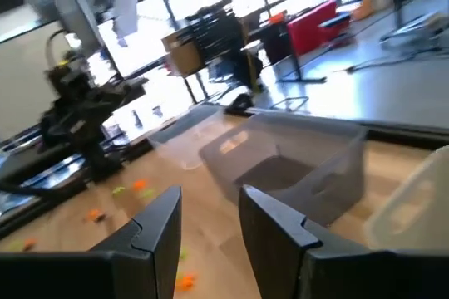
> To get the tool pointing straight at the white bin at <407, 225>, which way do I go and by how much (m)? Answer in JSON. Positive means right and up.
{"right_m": 0.165, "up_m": -0.076}
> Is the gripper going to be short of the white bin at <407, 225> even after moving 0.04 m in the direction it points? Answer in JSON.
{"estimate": true}
